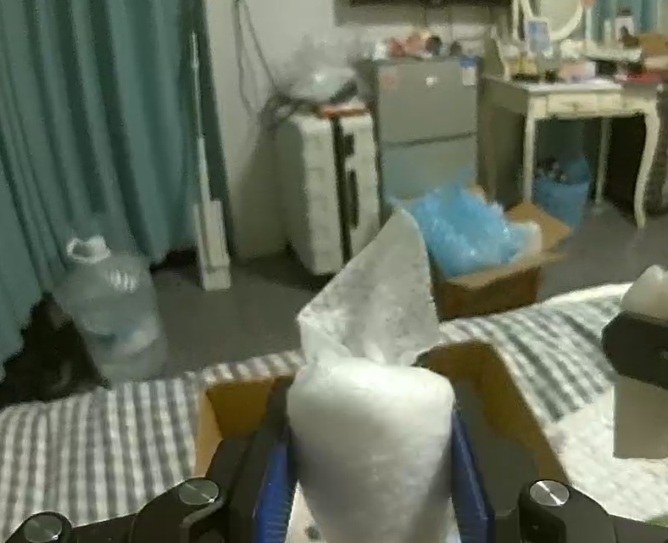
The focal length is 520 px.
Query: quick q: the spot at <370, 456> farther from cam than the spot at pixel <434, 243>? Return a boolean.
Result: False
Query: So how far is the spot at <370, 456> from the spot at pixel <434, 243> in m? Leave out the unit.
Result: 1.49
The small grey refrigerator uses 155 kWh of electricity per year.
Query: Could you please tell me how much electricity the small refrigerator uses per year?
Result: 155 kWh
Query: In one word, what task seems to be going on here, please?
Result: Packing
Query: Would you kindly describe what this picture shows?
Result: A robotic gripper holds a white wrapped bundle above an open cardboard box on a checkered bed, in a room with teal curtains, a small fridge, a suitcase and a white dressing table.
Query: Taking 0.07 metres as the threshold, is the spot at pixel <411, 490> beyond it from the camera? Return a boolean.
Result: True
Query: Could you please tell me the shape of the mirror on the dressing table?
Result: Oval or rounded
